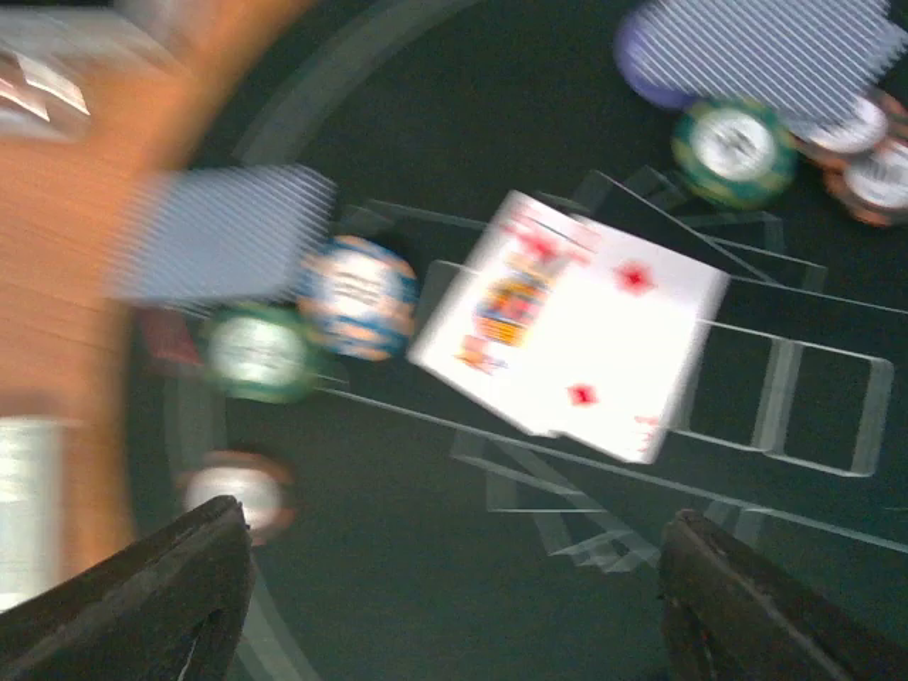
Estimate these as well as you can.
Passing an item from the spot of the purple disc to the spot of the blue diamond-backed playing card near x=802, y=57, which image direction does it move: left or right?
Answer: right
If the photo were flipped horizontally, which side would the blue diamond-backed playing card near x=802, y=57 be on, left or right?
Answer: left
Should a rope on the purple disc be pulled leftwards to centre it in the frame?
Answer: yes
